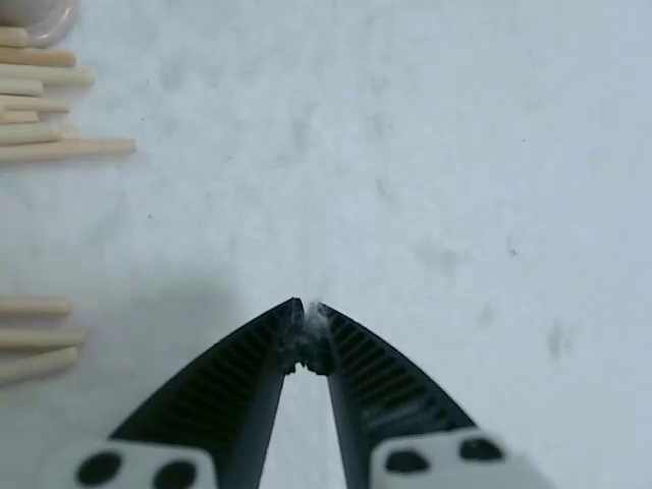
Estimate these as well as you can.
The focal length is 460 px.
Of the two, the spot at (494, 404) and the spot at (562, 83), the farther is the spot at (562, 83).
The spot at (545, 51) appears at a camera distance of 0.20 m.
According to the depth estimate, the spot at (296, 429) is 0.13 m from the camera.
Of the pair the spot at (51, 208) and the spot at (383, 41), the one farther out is the spot at (383, 41).
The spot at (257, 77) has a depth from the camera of 0.15 m.
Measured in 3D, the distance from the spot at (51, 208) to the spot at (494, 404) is 0.15 m.
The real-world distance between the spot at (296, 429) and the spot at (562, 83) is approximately 0.18 m.
